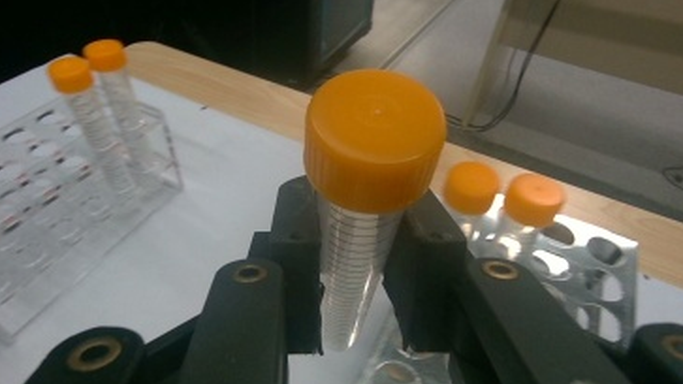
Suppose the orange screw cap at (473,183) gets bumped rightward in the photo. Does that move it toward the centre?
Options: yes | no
no
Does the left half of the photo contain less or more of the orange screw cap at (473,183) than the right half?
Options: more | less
less
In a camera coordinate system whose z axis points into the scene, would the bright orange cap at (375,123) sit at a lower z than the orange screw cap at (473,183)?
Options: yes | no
yes
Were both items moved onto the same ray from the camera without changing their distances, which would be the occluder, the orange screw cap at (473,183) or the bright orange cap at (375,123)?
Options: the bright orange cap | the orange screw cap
the bright orange cap
